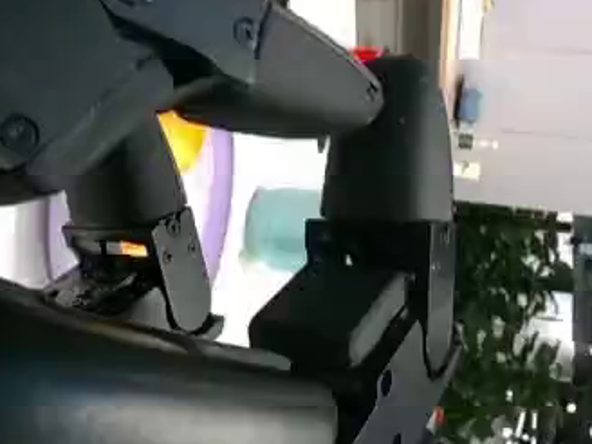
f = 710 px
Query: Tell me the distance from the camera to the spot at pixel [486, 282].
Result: Approximately 4.00 m
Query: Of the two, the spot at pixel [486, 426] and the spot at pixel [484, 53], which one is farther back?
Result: The spot at pixel [486, 426]
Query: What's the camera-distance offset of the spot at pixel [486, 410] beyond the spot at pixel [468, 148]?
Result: Approximately 1.78 m
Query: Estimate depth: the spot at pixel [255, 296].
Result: Approximately 0.67 m
